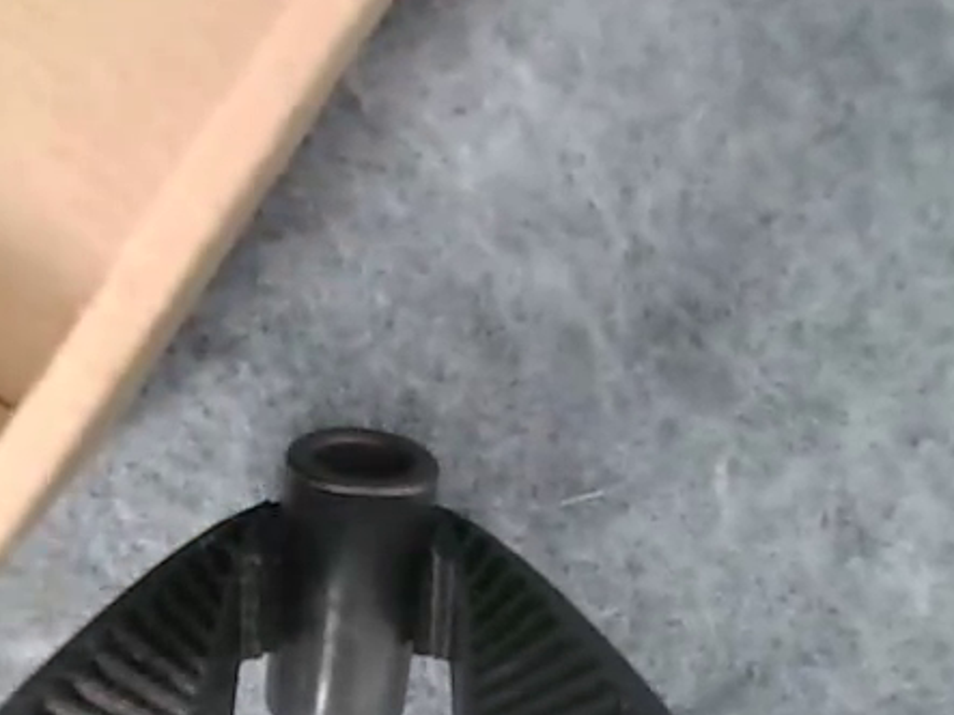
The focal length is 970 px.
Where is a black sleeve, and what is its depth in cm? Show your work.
Location: (345, 608)
Edges: (275, 583), (443, 589)
Size in pixels = √((443 − 275)² + (589 − 583)²) = 168 px
True size ≈ 2.0 cm
Depth = focal length × true size ÷ size in pixels = 970 × 2.0 ÷ 168 = 11.5 cm
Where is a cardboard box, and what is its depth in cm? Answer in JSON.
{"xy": [197, 229], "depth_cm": 8.4}
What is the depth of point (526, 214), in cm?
12.7
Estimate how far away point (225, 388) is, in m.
0.128
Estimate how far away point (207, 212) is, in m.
0.084
